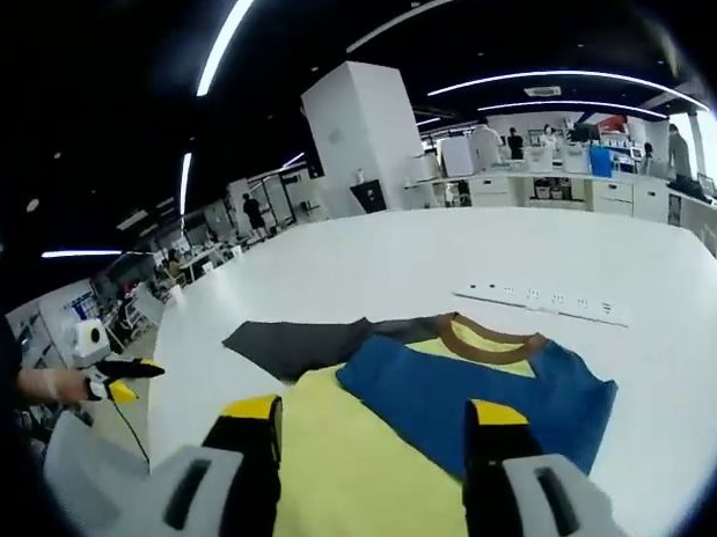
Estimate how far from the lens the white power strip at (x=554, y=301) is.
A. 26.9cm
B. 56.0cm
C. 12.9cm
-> A. 26.9cm
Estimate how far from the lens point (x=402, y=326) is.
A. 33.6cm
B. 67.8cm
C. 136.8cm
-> A. 33.6cm
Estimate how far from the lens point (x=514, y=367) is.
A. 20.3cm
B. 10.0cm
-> A. 20.3cm
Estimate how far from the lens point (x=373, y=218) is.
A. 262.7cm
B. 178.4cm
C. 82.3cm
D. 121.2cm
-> D. 121.2cm
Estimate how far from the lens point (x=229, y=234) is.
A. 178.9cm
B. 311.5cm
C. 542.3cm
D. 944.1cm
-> C. 542.3cm
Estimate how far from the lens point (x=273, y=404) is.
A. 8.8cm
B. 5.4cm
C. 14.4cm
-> A. 8.8cm
